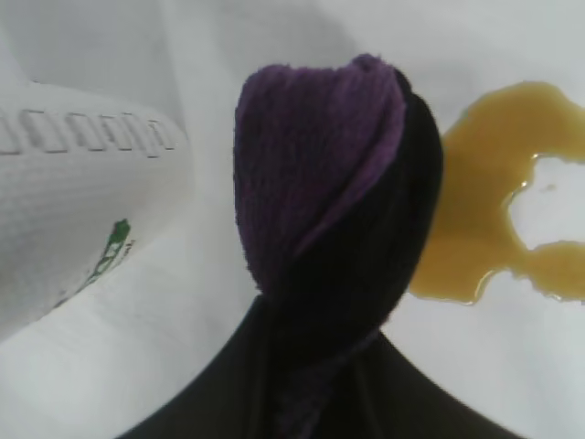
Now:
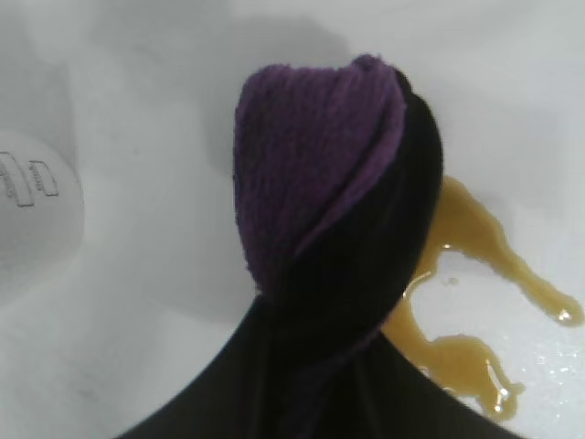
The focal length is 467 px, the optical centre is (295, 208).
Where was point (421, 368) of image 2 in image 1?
[524, 275]
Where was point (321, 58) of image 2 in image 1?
out of view
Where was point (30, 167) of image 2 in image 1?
[150, 126]
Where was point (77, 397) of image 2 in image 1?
[208, 326]
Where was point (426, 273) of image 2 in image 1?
[521, 184]
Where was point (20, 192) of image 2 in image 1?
[147, 145]
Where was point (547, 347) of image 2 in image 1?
out of view
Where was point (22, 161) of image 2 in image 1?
[143, 120]
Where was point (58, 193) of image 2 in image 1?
[173, 147]
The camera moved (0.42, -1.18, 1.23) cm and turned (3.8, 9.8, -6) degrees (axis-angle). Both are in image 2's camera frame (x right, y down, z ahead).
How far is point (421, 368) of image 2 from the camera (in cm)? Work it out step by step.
Match in image 1: (524, 275)
Lens distortion: small
Corrected for the turn = (524, 275) rotated by (-3.8, -9.8, 6) degrees = (425, 320)
Disparity in y = 320 - 368 = -48 px
Pixels from centre = 320 - 208 = 112 px
Depth = (focal length * move down - pixels from centre * move ahead) / disparity = (467 * (-1.18) - 112 * 1.23) / (-48) = (-551.06 - 137.76) / (-48) = -688.82 / (-48) = 14.4 cm
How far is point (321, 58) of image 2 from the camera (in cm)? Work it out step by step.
Match in image 1: out of view, so can't triangulate
Depth ~ 14.8 cm
